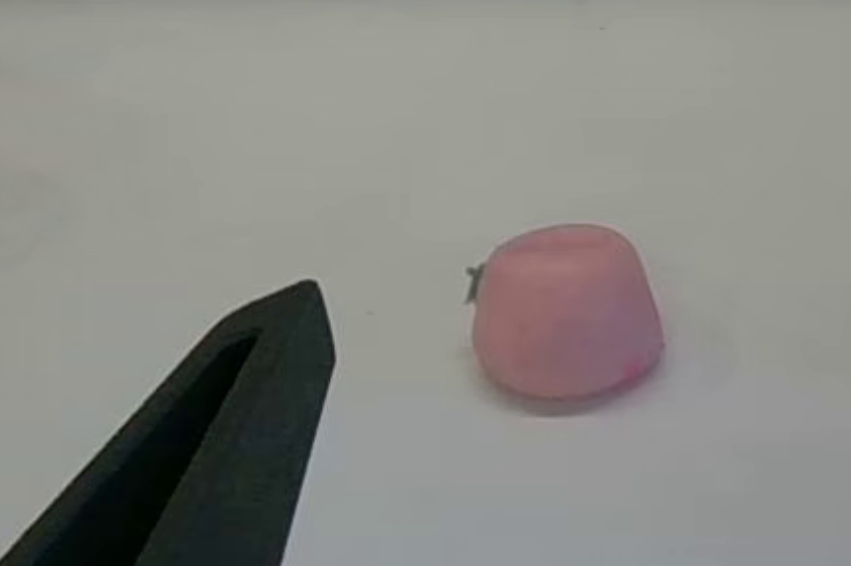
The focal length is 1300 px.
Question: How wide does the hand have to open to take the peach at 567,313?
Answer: Something like 6.5 cm.

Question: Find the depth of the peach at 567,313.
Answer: About 42.7 cm.

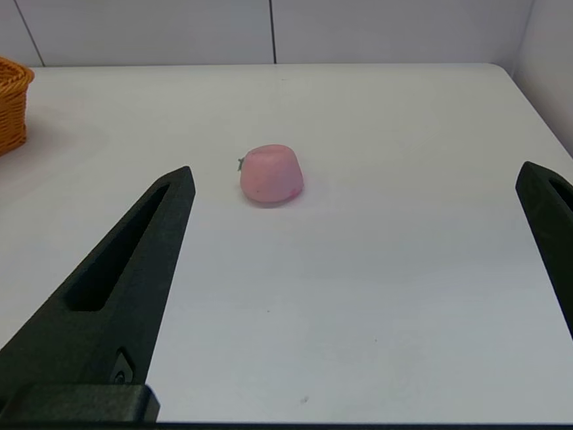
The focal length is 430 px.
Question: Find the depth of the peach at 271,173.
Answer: About 42.6 cm.

